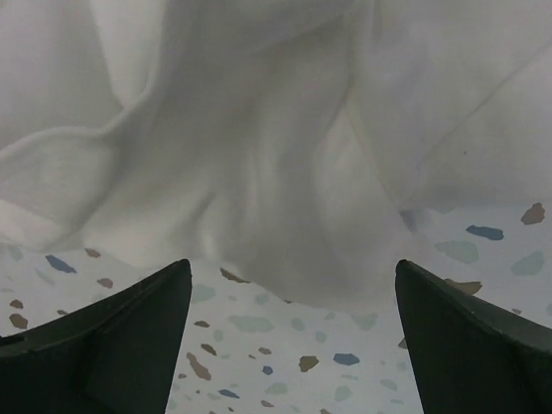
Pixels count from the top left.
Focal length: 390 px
farther item, the spot at <200, 299> vs the spot at <471, 68>	spot at <200, 299>
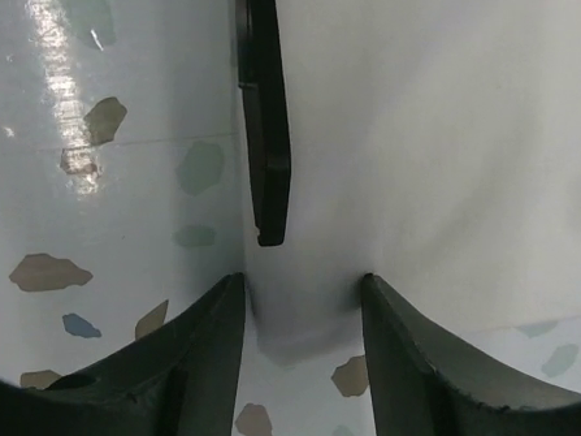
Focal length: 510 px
farther item, the spot at <300, 16> vs the spot at <410, 182>	spot at <410, 182>
